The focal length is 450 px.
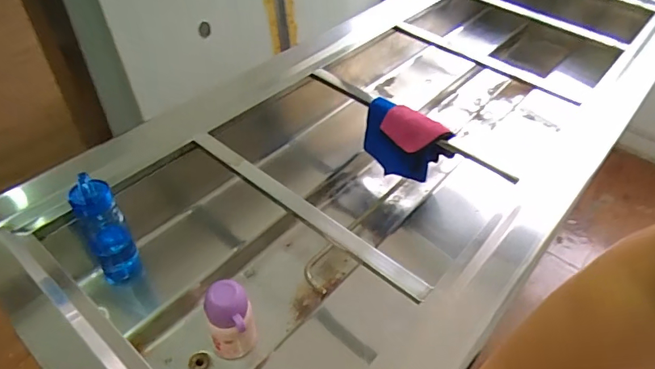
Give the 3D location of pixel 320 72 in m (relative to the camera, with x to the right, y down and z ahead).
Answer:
(-0.017, -0.264, 1.070)

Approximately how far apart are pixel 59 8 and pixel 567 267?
80.37 inches

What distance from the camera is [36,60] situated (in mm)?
1754

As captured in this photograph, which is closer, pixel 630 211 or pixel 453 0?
pixel 453 0

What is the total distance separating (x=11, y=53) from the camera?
5.673 feet

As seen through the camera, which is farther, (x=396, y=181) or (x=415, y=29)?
(x=415, y=29)

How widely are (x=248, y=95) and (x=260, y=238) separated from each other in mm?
406

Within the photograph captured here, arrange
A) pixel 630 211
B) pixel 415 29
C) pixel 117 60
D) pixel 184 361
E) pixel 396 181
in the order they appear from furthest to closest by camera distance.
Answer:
1. pixel 630 211
2. pixel 117 60
3. pixel 415 29
4. pixel 396 181
5. pixel 184 361

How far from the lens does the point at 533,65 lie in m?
1.65

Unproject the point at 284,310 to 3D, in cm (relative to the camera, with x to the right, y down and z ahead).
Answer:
(-9.4, 27.3, 97.5)

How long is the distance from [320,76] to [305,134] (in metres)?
0.17

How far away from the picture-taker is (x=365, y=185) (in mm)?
1128

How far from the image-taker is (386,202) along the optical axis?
1.07 m

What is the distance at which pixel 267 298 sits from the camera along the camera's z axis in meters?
0.98

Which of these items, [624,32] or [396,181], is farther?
[624,32]

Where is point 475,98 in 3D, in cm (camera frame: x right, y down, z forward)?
(47.2, -27.3, 143.6)

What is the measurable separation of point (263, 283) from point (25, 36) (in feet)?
4.73

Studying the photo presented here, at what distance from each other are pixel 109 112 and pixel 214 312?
1.32 meters

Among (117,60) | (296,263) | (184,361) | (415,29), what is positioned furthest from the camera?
(117,60)

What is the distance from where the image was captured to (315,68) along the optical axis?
1.12 m

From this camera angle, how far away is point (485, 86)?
1463mm

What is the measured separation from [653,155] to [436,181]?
5.474 feet

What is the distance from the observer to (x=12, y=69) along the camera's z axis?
69.85 inches
